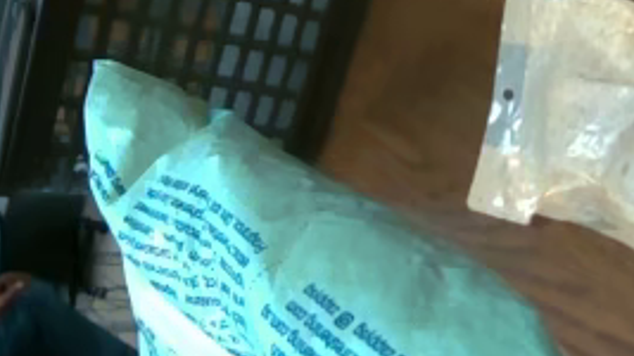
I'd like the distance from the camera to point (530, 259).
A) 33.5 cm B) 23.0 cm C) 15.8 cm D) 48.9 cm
D
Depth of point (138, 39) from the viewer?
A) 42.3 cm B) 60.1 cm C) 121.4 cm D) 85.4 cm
B
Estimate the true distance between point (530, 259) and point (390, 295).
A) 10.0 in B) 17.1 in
B
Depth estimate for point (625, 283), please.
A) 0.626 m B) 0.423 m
B
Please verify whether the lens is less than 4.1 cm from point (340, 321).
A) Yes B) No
B
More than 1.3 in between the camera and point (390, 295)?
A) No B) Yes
B
